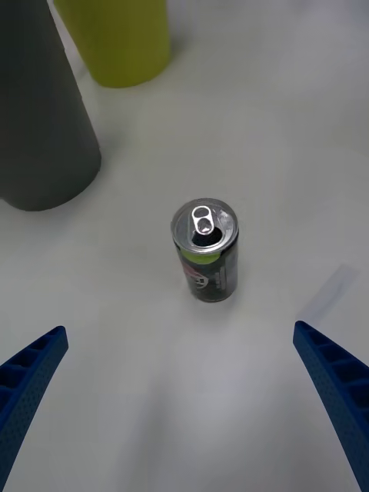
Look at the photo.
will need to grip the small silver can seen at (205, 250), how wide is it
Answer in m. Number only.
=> 0.049
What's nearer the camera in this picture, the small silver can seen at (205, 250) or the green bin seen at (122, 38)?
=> small silver can
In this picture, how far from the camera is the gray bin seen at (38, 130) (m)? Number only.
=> 0.321
